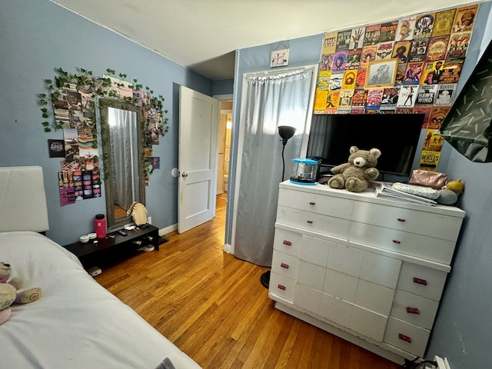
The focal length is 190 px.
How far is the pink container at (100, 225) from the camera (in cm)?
209.0
